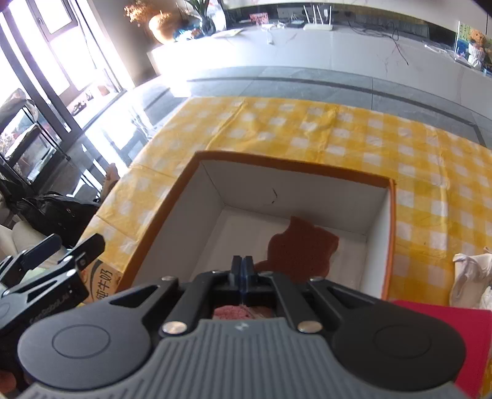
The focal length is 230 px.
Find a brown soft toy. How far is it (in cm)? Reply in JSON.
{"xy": [303, 250], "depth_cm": 24.8}
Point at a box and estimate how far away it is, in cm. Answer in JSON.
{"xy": [172, 209], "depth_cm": 23.4}
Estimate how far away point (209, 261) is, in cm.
29.7
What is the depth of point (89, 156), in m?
1.43
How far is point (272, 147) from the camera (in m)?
0.39
